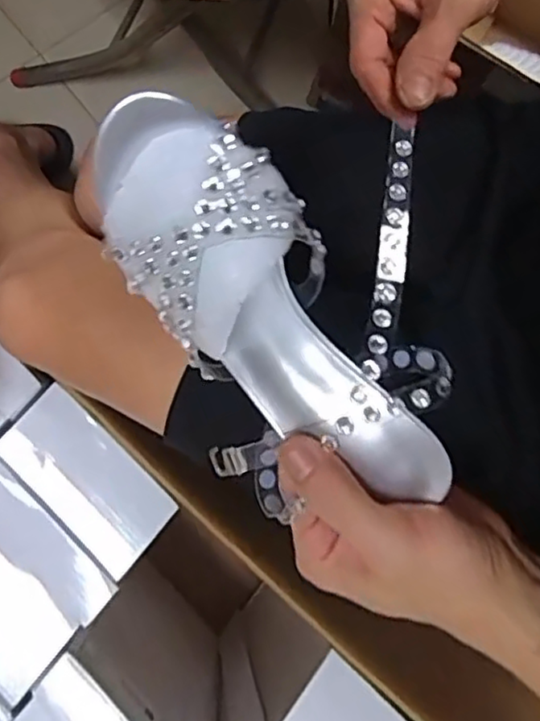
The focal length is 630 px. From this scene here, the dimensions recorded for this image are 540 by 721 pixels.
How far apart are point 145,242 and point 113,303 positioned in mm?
136

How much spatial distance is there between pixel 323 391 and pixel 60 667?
33.9cm

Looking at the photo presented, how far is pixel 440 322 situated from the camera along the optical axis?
421 mm

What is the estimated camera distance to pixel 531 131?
1.423ft

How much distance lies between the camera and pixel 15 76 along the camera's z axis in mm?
794

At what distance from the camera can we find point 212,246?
0.867 feet

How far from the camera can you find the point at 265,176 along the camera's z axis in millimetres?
273

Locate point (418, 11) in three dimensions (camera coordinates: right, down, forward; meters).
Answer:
(0.080, -0.185, 0.302)

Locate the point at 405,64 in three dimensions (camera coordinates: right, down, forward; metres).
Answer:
(0.070, -0.153, 0.300)

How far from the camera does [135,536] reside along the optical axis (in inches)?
20.70

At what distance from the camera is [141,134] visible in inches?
10.50

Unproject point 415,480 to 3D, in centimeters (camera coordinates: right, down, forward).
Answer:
(6.3, 4.4, 31.3)

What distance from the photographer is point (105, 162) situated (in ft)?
0.894

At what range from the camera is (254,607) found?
0.790 meters
